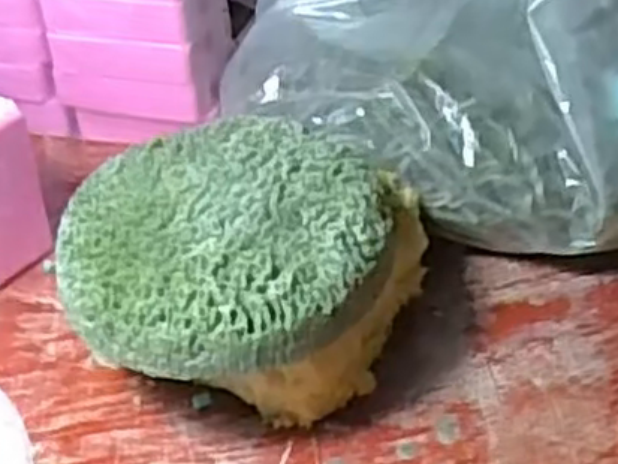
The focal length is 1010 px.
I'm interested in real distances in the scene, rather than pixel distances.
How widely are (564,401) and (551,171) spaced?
8.0 centimetres

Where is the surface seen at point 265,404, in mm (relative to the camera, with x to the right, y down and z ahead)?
(-14, 56, 325)

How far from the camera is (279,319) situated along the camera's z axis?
28.8cm

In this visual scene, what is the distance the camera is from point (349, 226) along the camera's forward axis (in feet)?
1.009

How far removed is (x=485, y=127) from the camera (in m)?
0.357

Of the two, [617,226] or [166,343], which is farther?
[617,226]

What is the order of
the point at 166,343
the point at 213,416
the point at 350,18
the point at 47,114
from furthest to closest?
the point at 47,114
the point at 350,18
the point at 213,416
the point at 166,343

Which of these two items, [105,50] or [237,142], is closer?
[237,142]

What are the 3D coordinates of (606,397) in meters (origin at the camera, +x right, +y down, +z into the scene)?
(0.097, 0.054, 0.333)

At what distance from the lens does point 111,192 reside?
12.99 inches

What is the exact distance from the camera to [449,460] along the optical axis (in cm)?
31.5

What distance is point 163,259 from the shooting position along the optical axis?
0.988 feet

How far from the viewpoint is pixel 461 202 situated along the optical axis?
36.1cm

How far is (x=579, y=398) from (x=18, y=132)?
217 mm

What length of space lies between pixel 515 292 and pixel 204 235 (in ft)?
0.419

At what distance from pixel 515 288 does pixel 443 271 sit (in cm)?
2.7

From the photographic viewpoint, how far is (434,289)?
1.235 ft

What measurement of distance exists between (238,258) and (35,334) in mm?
110

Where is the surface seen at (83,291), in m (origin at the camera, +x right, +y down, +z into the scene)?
(-0.068, 0.018, 0.300)

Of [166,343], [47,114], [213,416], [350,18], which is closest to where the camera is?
[166,343]

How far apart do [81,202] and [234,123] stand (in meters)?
0.062

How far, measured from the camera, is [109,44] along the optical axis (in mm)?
431

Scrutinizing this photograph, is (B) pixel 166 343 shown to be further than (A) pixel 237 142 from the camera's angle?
No
